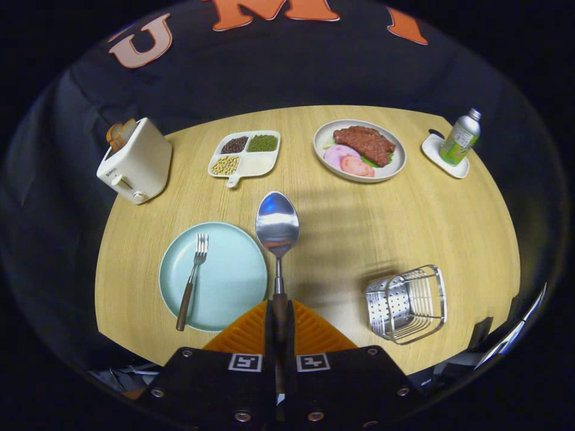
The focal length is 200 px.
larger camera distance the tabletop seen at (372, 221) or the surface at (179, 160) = surface at (179, 160)
